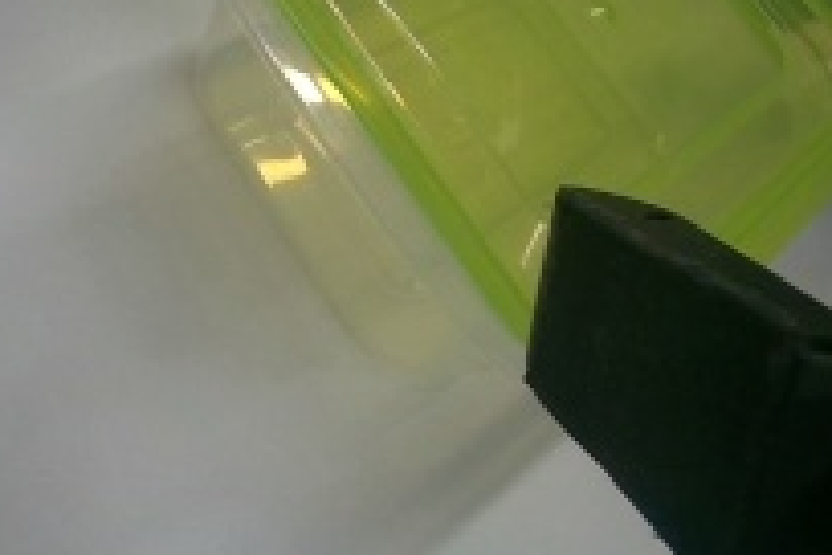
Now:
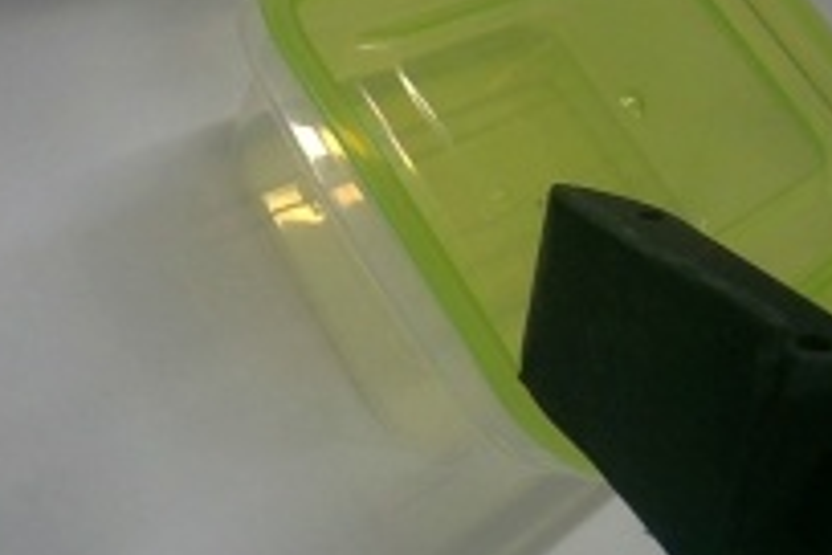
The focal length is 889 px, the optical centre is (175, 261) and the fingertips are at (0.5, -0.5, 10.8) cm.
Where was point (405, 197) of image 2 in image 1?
[390, 118]
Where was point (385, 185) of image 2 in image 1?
[369, 106]
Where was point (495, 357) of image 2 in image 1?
[492, 275]
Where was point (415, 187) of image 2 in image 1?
[397, 106]
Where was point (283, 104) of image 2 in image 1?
[257, 26]
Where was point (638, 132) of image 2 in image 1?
[602, 47]
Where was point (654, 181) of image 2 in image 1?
[616, 98]
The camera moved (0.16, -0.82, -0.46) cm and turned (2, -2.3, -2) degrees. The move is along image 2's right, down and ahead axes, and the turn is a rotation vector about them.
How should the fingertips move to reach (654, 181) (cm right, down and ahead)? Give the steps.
Same point in image 1: (616, 98)
Lens distortion: small
Without the rotation = (616, 98) rotated by (-2, 2.3, 2) degrees = (664, 143)
Parallax in y = 143 - 181 = -38 px
Pixels from centre = 143 - 261 = -118 px
Depth = (focal length * move down - pixels from centre * move ahead) / parallax = (889 * (-0.82) - (-118) * (-0.46)) / (-38) = (-728.98 - 54.28) / (-38) = -783.26 / (-38) = 20.6 cm
Right of the camera = (x - centre x) * depth / focal length = (654 - 175) * 20.6 / 889 = 11.1 cm
Down from the camera = (y - centre y) * depth / focal length = (181 - 261) * 20.6 / 889 = -1.9 cm
From the fingertips = (right, down, depth) - fingertips = (11.1, -1.9, 20.6) - (0.5, -0.5, 10.8) = (10.6, -1.4, 9.8) cm
Between the fingers? no
